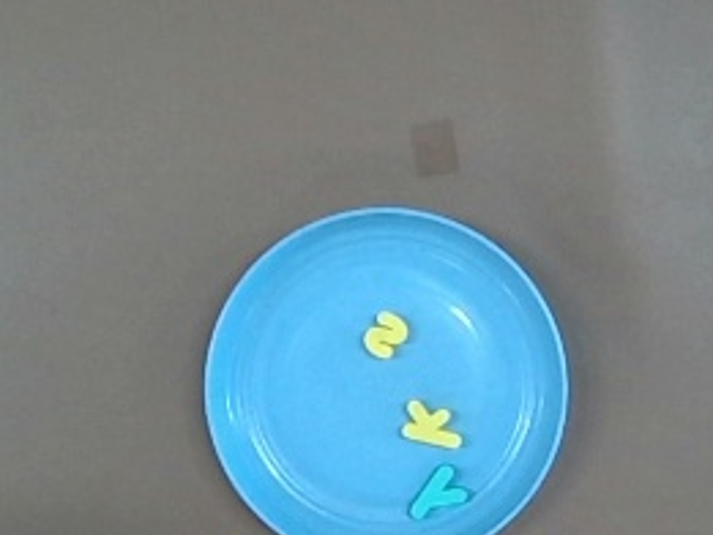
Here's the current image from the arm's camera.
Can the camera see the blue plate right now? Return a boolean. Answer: true
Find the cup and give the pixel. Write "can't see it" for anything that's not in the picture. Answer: can't see it
